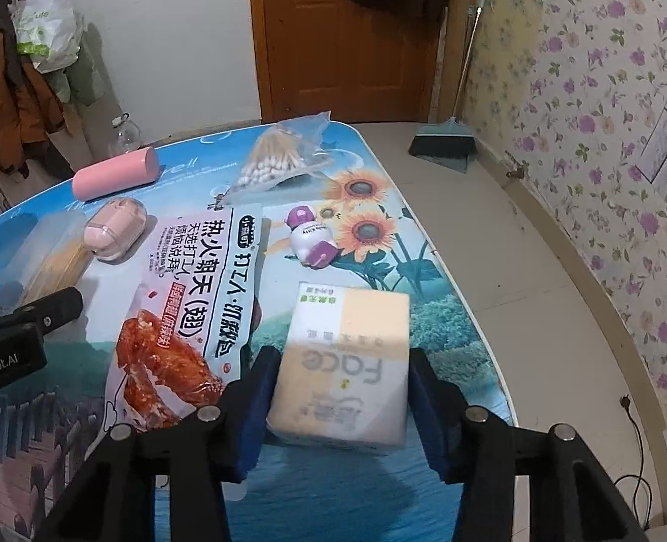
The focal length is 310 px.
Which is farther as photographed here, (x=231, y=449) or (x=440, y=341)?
(x=440, y=341)

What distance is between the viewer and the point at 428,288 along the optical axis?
155 mm

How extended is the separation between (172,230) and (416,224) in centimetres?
15.1

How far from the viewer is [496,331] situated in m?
0.744

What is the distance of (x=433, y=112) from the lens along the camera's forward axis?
1478mm

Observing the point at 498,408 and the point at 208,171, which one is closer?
the point at 498,408

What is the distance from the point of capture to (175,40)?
970mm

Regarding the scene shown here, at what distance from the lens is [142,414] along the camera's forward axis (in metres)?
0.097

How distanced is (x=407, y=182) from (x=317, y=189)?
40.89 inches

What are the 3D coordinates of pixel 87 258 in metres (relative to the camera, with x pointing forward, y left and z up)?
(0.172, 0.178, 0.010)

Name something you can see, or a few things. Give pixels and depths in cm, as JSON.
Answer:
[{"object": "small purple toy", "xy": [309, 240], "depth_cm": 15.7}, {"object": "broom", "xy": [441, 142], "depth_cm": 121.6}]

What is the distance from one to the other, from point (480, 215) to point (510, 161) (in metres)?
0.328

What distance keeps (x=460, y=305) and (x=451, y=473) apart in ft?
0.324

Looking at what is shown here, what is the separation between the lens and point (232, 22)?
0.984 meters

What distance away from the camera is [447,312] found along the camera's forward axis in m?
0.144

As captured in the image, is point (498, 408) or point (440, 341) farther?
point (440, 341)

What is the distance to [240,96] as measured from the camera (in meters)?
1.285

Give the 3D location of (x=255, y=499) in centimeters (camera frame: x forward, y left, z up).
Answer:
(8.9, 2.9, -8.3)
